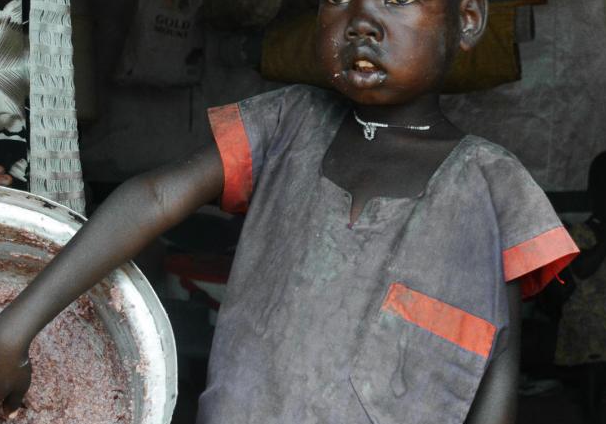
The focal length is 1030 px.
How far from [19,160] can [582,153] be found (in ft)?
13.0

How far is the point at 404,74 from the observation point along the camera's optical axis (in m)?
1.41

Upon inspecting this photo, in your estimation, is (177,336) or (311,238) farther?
(177,336)

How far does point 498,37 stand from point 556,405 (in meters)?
1.65

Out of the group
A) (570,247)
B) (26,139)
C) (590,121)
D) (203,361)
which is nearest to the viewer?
(570,247)

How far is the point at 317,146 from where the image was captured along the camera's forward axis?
5.09 ft

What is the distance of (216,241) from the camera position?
4.88 metres

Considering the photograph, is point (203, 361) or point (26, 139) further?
point (203, 361)

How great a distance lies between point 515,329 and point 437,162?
0.86ft

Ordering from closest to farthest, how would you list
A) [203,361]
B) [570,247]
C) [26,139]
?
[570,247], [26,139], [203,361]

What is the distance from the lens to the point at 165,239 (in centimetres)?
485

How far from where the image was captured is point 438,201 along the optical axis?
1.46 metres

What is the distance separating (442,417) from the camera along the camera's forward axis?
55.7 inches

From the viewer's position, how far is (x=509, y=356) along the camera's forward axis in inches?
57.5

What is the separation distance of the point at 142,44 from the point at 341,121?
10.1 feet

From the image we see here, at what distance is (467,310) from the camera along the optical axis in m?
1.43

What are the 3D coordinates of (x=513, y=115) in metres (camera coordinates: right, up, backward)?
(1.03, 0.47, -5.11)

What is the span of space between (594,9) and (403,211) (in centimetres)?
397

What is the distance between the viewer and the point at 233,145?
59.9 inches

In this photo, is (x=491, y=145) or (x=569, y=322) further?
(x=569, y=322)

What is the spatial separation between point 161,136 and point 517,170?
368 cm

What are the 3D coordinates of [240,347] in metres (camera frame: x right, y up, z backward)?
(-0.09, -0.20, -1.49)

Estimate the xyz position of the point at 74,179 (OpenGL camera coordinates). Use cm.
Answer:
(-41, 6, -183)
